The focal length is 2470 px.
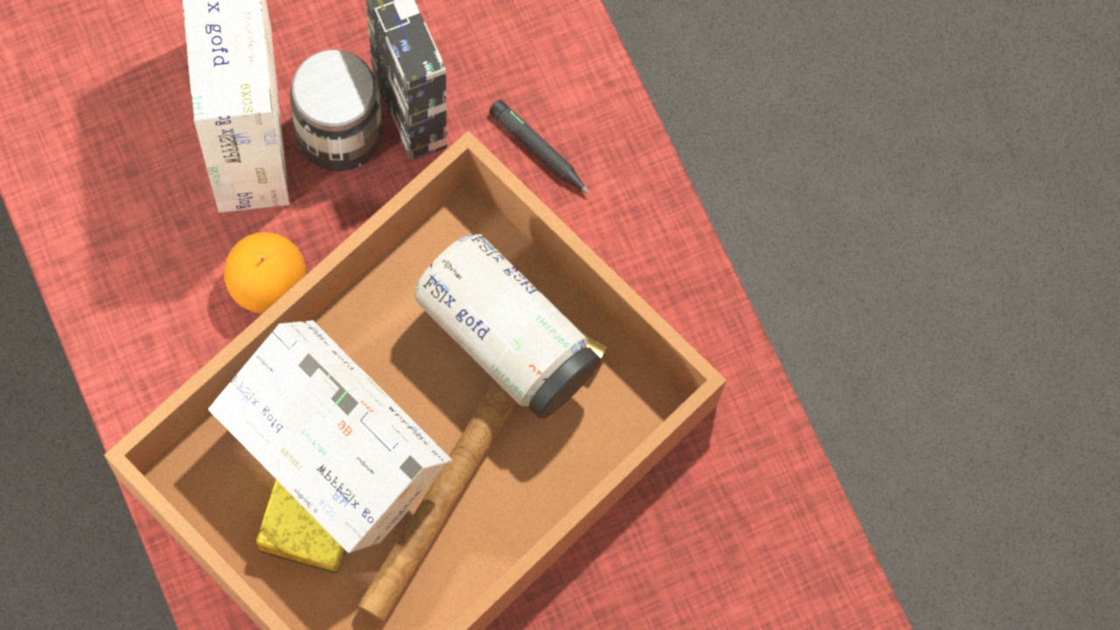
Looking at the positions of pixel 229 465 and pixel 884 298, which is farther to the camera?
pixel 884 298

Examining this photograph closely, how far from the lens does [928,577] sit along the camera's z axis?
264.2 centimetres

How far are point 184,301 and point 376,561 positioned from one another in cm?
27.7

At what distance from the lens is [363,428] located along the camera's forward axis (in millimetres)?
1918

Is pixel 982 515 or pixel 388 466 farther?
pixel 982 515

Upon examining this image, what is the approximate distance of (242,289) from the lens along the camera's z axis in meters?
2.023

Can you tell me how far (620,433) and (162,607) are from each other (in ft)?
2.476

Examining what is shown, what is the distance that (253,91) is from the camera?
190.9 cm

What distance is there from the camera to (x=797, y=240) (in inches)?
108.45

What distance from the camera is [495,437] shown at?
2.043 m

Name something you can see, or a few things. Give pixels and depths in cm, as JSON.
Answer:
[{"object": "box", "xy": [236, 101], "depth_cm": 190.6}, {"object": "jar", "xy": [507, 325], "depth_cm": 197.0}]

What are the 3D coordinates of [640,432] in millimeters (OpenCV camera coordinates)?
(67, 98, 2049)

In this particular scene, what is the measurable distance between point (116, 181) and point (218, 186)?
0.114 metres

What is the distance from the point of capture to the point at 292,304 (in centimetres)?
199.6

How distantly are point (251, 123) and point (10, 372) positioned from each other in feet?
2.811

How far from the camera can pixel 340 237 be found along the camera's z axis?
209.5 cm

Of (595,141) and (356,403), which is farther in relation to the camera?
(595,141)

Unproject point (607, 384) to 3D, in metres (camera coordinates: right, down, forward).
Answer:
(0.040, 0.058, 2.061)
